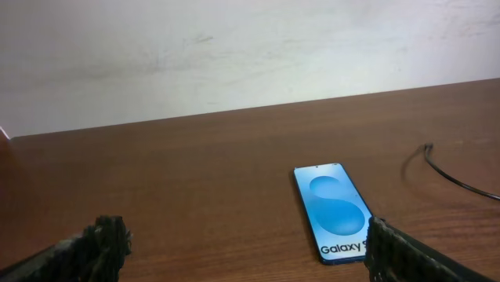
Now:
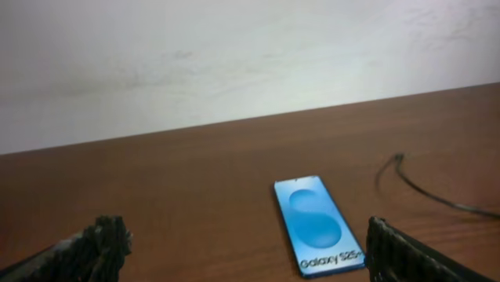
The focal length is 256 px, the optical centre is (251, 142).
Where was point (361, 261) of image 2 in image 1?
hidden
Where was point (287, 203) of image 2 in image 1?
[307, 188]
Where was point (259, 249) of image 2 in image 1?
[277, 233]
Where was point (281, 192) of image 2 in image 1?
[301, 177]
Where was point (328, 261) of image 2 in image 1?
[351, 248]
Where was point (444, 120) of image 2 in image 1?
[478, 110]
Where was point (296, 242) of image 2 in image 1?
[316, 227]
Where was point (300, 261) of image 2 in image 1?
[320, 247]
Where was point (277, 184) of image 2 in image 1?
[296, 170]
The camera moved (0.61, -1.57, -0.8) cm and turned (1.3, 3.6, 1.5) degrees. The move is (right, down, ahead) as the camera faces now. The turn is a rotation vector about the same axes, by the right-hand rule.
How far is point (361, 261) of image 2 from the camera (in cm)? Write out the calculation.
Same point in image 1: hidden, so can't triangulate
Estimated depth ≈ 27.9 cm
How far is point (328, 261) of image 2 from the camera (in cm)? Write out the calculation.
Same point in image 1: (351, 248)
Lens distortion: small
Without the rotation = (351, 248) rotated by (-1.3, -3.6, -1.5) degrees = (336, 250)
Disparity in y = 250 − 261 = -11 px
Pixels from centre = 250 − 142 = 108 px
Depth = (focal length × move down − pixels from centre × move ahead) / disparity = (256 × (-1.57) − 108 × (-0.8)) / (-11) = (-401.92 − (-86.4)) / (-11) = -315.52 / (-11) = 28.7 cm
